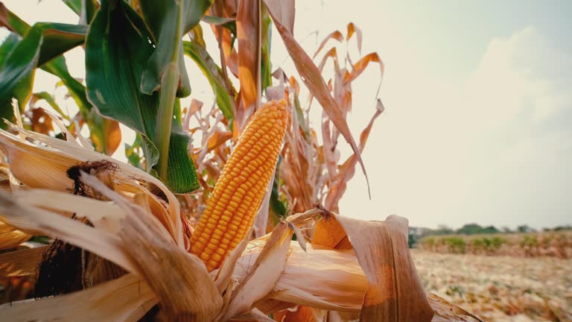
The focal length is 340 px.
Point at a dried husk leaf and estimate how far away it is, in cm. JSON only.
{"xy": [261, 272], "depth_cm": 28.0}
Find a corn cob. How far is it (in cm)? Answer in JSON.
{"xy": [240, 186], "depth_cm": 33.3}
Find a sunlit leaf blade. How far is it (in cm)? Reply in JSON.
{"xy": [211, 76], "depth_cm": 60.6}
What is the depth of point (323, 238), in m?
0.36
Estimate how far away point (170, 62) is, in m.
0.42
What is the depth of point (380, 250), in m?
0.28
